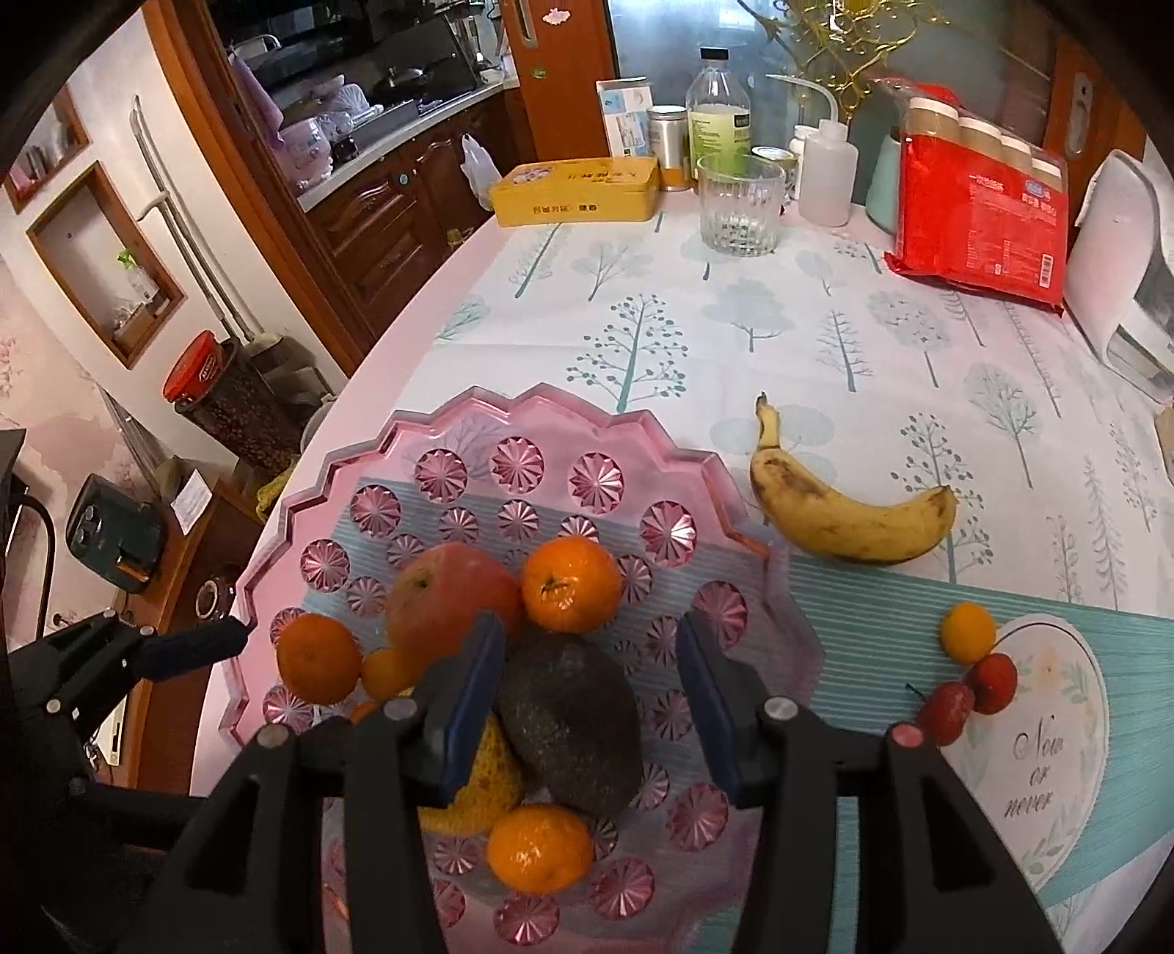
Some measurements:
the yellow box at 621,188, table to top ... 2 inches
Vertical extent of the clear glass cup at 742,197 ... 3 inches
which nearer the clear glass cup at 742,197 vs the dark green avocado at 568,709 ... the dark green avocado
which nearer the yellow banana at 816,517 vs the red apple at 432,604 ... the red apple
